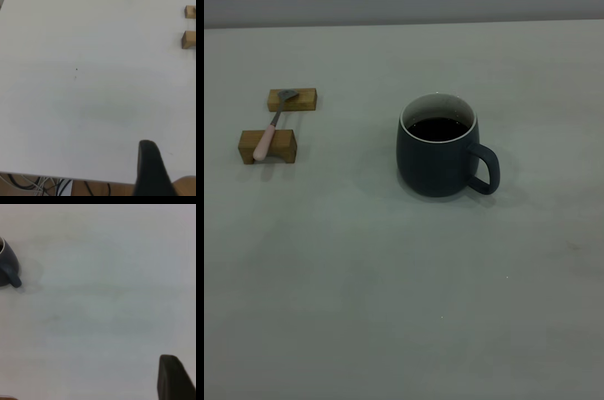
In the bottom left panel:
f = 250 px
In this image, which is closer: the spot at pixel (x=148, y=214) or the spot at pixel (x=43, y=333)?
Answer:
spot at pixel (x=43, y=333)
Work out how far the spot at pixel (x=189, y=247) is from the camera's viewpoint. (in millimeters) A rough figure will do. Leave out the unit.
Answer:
622
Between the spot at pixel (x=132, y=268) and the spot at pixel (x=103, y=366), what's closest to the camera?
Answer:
spot at pixel (x=103, y=366)
